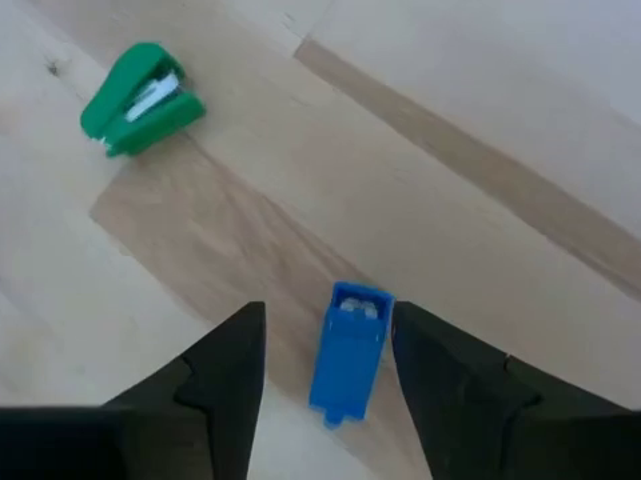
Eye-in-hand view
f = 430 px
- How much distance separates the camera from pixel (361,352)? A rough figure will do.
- About 5 inches
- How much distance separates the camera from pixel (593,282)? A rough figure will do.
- About 5 inches
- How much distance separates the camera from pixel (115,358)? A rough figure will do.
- About 6 inches
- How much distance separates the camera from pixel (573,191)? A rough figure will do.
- About 5 inches
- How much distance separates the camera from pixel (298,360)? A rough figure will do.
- About 6 inches
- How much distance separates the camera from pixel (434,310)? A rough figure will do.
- About 5 inches
